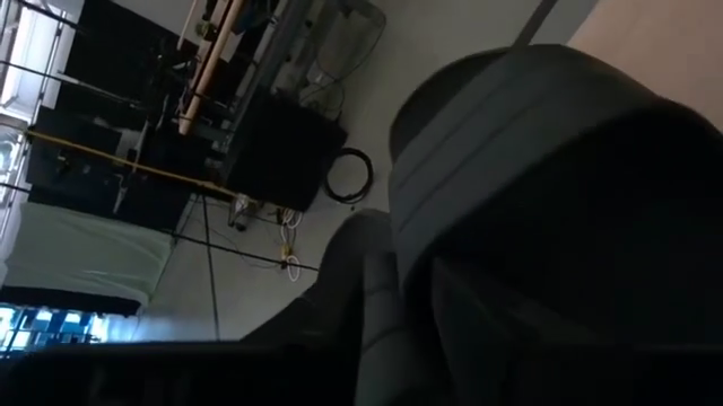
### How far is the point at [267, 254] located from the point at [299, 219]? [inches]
They're about 16.9 inches apart.

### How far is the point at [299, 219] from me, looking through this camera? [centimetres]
I'd say 232.7 centimetres.

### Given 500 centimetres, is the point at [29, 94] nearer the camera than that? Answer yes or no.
yes

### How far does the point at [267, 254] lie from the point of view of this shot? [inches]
The depth is 100.4 inches.

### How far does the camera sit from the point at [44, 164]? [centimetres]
I'd estimate 222.1 centimetres.

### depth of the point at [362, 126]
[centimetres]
The depth is 211.8 centimetres.

